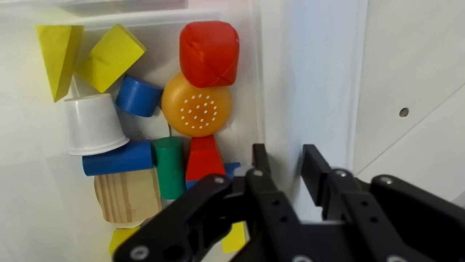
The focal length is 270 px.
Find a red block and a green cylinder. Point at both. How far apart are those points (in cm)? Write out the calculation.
Red block: at (209, 54), depth ≈ 21.0 cm
Green cylinder: at (170, 169), depth ≈ 26.8 cm
Difference in the image plane ≈ 10.9 cm
Depth difference = 26.8 - 21.0 = 5.8 cm
Distance = sqrt(difference in the image plane^2 + depth difference^2) = sqrt(10.9^2 + 5.8^2) = 12.3 cm
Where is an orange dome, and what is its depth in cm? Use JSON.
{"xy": [198, 105], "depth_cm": 25.7}
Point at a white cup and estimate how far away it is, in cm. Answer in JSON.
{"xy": [94, 124], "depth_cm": 22.2}
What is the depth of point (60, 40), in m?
0.20
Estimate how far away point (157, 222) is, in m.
0.09
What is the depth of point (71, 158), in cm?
27.4
